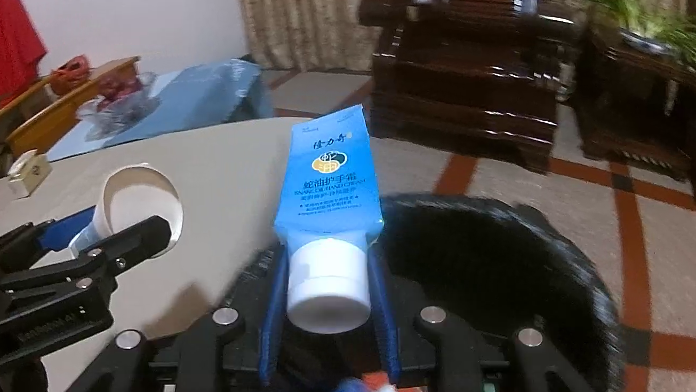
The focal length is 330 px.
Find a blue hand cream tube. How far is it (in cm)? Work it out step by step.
Location: (328, 219)
Edges: (275, 229), (381, 214)
Apparent size = √((381 - 275)² + (229 - 214)²) = 107 px
Real size ≈ 4.2 cm
Depth = focal length · real size / apparent size = 330 · 4.2 / 107 = 13.0 cm
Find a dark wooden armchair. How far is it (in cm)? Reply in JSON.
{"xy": [465, 60], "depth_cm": 117.9}
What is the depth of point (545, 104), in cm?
94.7
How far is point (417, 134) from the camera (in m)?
1.416
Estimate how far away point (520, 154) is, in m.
1.175
